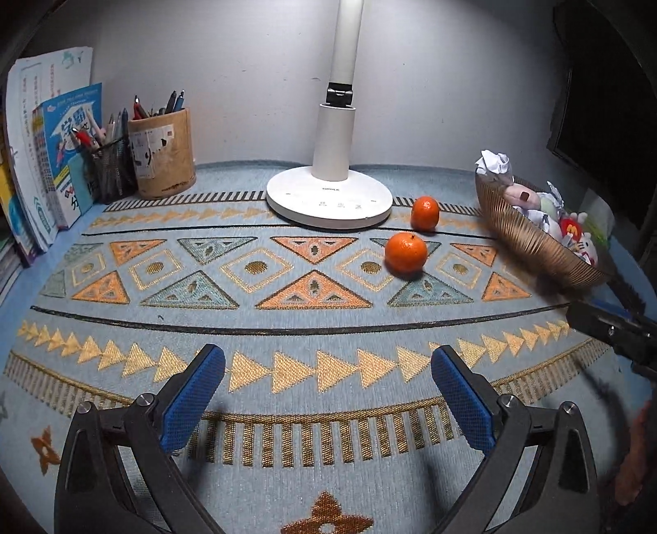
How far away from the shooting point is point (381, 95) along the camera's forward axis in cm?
30.1

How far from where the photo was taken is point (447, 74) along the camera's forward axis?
0.883 ft

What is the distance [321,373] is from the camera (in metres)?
0.144

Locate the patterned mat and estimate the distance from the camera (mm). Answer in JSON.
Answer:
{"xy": [288, 411], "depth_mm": 124}

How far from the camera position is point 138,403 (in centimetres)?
5.9

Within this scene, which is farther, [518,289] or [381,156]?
[381,156]

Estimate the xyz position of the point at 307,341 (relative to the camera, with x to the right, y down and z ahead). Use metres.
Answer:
(-0.012, 0.043, 0.160)

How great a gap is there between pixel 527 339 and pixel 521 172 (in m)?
0.415

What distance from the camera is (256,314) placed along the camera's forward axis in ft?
0.561

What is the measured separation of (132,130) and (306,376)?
350 millimetres

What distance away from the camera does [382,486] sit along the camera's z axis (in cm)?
9.5

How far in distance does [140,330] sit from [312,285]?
139 millimetres

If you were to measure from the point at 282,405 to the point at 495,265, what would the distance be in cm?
26.0

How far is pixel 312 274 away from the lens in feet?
0.675

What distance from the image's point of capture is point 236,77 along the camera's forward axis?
0.262 m

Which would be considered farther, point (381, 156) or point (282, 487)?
point (381, 156)

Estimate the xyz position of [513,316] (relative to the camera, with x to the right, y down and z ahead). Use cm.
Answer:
(17.7, 3.9, 19.0)

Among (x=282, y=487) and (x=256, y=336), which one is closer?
(x=282, y=487)
